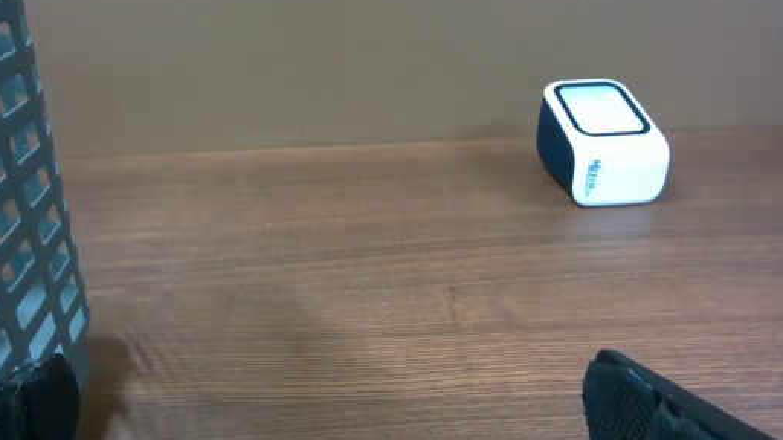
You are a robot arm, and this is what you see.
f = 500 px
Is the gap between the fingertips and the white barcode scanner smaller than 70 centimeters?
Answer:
Yes
